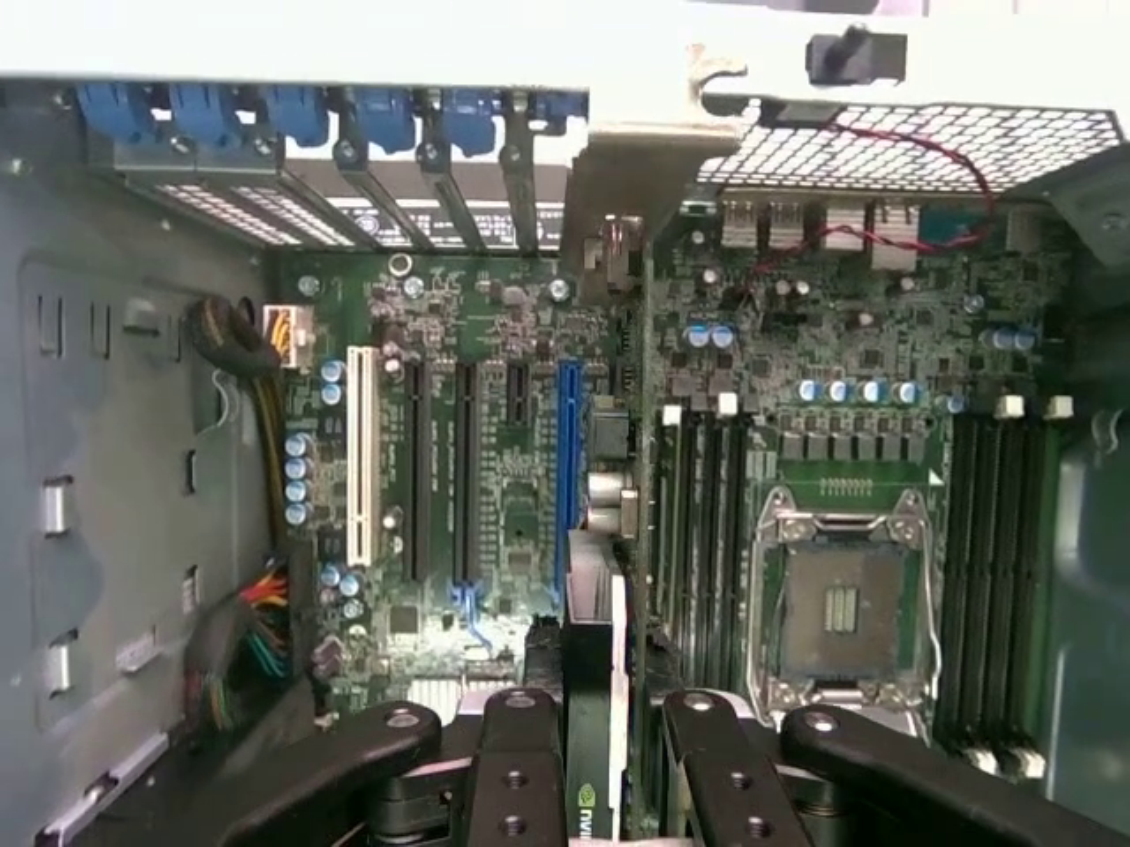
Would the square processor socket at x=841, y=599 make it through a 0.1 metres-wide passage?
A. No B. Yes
B

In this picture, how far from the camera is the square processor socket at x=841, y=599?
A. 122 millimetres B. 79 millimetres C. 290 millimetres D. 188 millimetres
C

